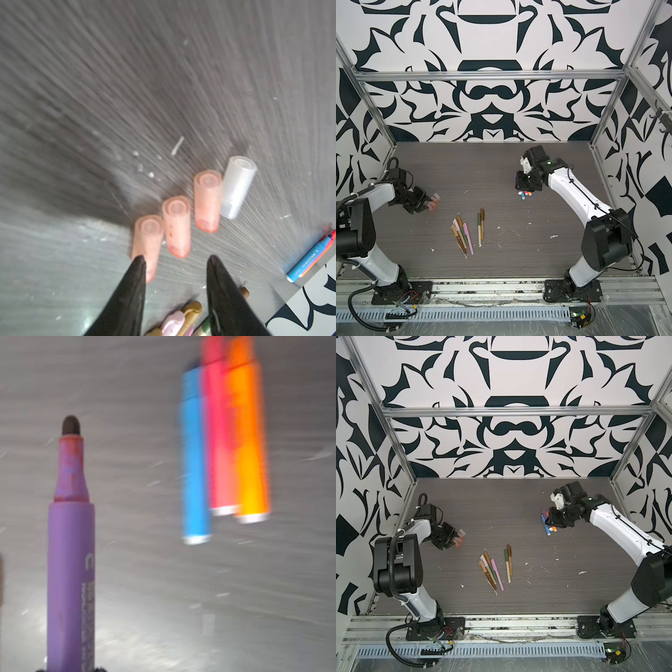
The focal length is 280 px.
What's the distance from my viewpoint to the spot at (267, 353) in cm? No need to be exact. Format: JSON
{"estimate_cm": 23}
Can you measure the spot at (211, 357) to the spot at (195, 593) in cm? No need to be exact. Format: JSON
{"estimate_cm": 17}
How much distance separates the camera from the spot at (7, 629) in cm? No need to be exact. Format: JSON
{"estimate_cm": 26}
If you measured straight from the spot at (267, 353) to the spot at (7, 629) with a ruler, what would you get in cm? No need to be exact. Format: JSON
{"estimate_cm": 32}
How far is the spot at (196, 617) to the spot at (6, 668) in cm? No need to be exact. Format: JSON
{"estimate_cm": 21}
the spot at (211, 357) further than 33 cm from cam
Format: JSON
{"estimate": false}
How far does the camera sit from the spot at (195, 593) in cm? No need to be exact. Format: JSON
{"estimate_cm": 24}
